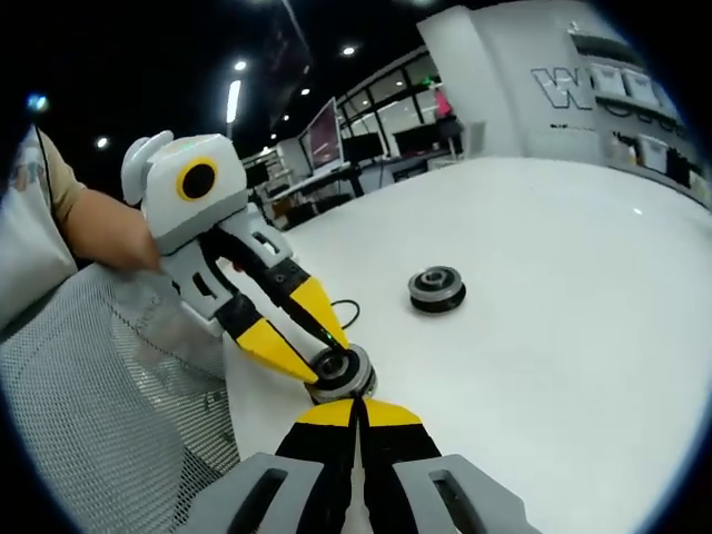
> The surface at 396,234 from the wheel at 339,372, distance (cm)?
24.5 centimetres.
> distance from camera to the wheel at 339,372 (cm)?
12.3 centimetres.
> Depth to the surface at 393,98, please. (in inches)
104.1 inches.
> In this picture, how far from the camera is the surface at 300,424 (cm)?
7.8 centimetres.
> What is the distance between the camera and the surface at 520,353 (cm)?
11.0 centimetres.
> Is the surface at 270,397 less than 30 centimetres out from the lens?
Yep.
